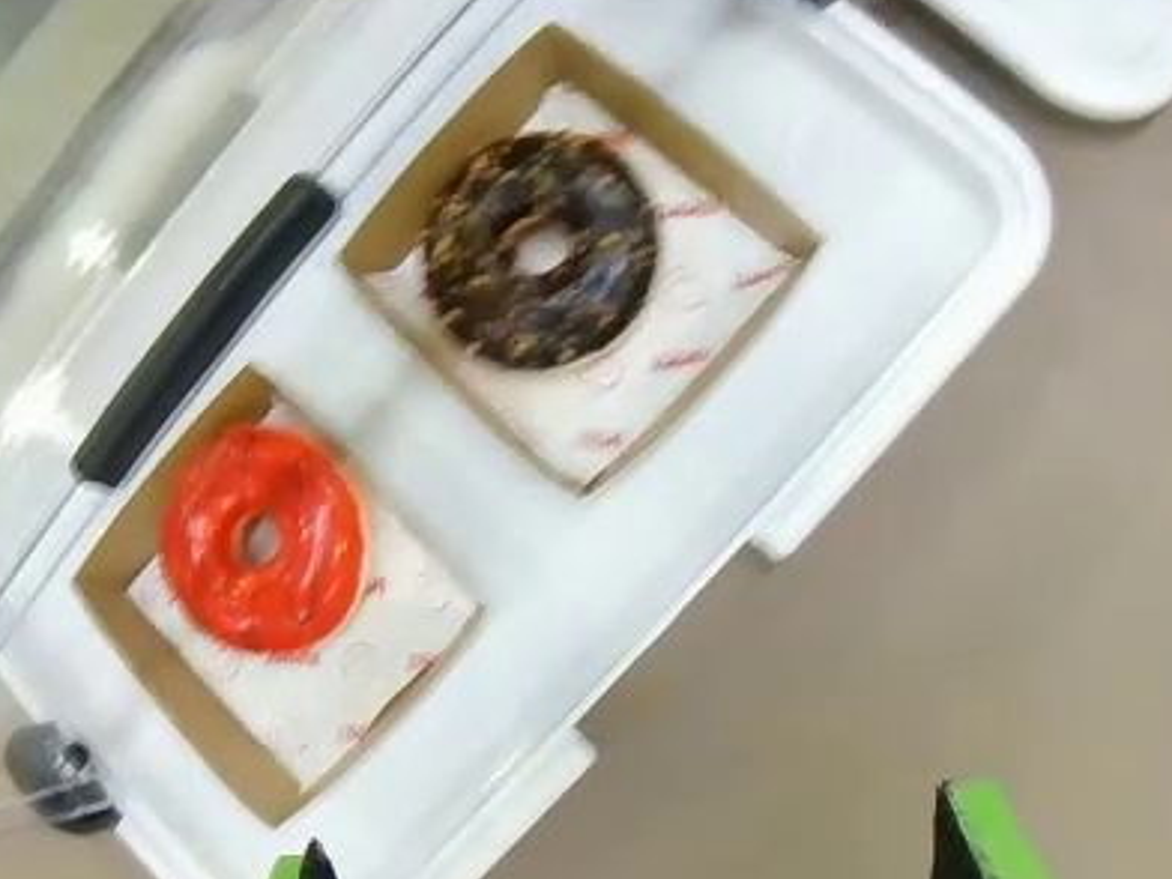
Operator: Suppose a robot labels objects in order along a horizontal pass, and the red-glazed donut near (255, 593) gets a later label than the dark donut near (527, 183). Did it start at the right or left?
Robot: Right.
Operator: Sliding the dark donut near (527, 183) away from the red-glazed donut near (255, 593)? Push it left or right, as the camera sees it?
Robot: Right.
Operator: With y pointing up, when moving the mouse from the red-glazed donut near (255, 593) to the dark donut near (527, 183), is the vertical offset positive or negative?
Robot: Positive.
